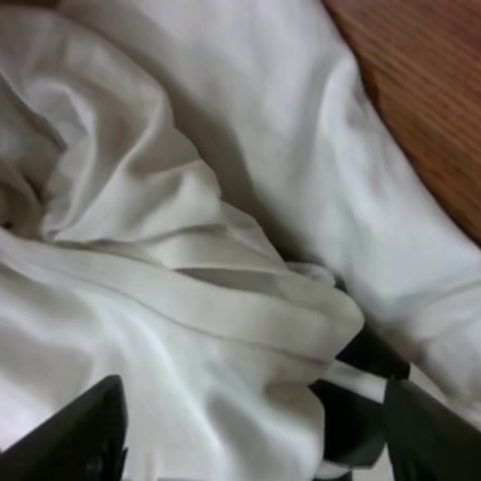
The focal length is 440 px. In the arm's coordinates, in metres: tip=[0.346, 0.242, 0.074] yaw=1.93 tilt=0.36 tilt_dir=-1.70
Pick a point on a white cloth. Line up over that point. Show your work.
White cloth: at (62, 266)
Going straight down, the gripper lands at: (324, 288)
Error right in the picture ≈ -0.092 m
Error up in the picture ≈ 0.007 m
Picture right, in the arm's axes = (cos(yaw), sin(yaw)) = (cos(1.93), sin(1.93)) = (-0.352, 0.936)
Picture up, in the arm's axes = (-sin(yaw), cos(yaw)) = (-0.936, -0.352)
Move = error right × picture right + error up × picture up = -0.092 × (-0.352, 0.936) + 0.007 × (-0.936, -0.352) = (0.026, -0.089) m
Target = tip + move = (0.346, 0.242) + (0.026, -0.089) = (0.372, 0.153) m
Length of the move = √(0.026² + (-0.089)²) = 0.093 m
Lined up before the move (within 0.02 m)? 0.093 ≥ 0.02, so no
